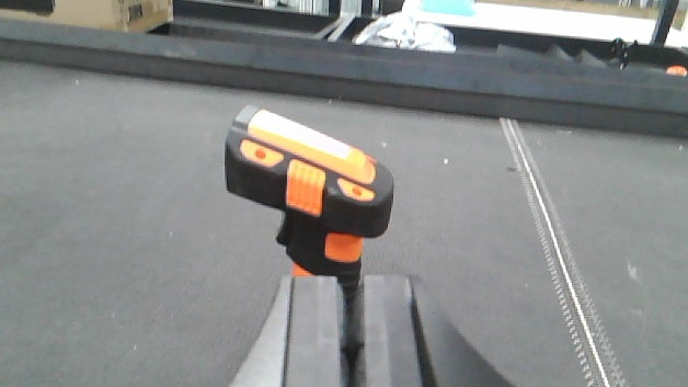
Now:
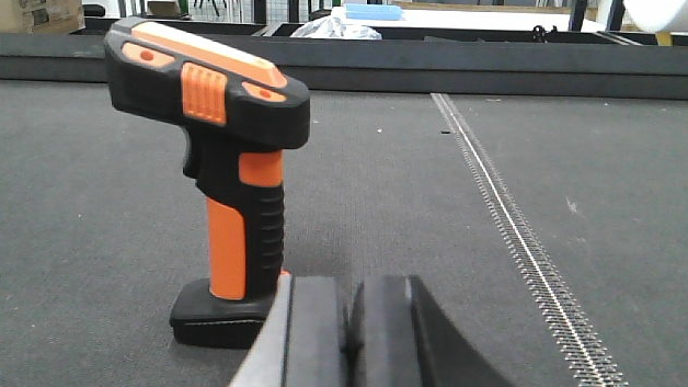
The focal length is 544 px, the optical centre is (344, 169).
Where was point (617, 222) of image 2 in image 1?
[676, 295]
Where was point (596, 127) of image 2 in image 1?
[667, 177]
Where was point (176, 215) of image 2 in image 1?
[255, 242]
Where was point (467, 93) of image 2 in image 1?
[537, 121]
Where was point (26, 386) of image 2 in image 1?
out of view
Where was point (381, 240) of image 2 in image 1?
[441, 290]
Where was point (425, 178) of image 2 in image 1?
[488, 222]
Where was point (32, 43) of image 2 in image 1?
[128, 41]
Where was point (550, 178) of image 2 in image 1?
[613, 235]
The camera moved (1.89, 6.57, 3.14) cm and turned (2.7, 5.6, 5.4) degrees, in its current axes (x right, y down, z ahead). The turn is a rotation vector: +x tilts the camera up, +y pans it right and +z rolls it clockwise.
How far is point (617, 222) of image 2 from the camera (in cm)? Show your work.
Match in image 1: (676, 295)
Lens distortion: small
With the camera's turn undone = (676, 295) rotated by (-2.7, -5.6, -5.4) degrees = (621, 287)
Parallax in y = 287 - 222 = 65 px
Pixels from centre = 287 - 169 = 118 px
Depth = (focal length * move down - pixels from centre * move ahead) / parallax = (544 * 6.57 - 118 * 3.14) / 65 = (3574.08 - 370.52) / 65 = 3203.56 / 65 = 49.3 cm
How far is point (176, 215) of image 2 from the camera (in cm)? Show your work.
Match in image 1: (255, 242)
Lens distortion: small
With the camera's turn undone = (255, 242) rotated by (-2.7, -5.6, -5.4) degrees = (207, 281)
Parallax in y = 281 - 215 = 66 px
Pixels from centre = 281 - 169 = 112 px
Depth = (focal length * move down - pixels from centre * move ahead) / parallax = (544 * 6.57 - 112 * 3.14) / 66 = (3574.08 - 351.68) / 66 = 3222.4 / 66 = 48.8 cm
